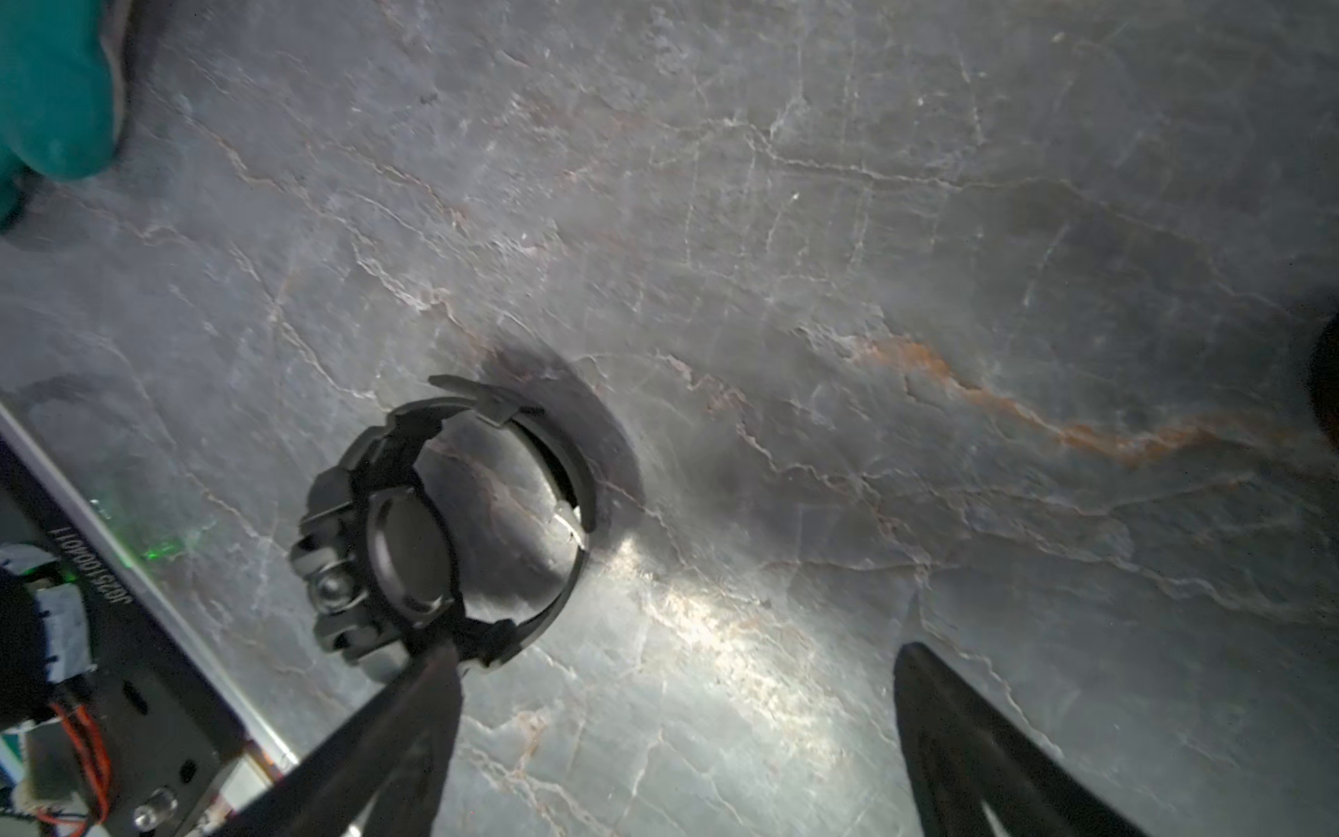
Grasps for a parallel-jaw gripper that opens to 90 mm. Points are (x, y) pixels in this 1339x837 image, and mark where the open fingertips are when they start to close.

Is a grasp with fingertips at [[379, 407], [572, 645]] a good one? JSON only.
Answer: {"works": true}

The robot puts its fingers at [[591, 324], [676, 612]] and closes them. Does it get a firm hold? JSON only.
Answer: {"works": false, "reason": "misses"}

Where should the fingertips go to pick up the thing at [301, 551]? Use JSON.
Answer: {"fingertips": [[414, 371], [534, 685]]}

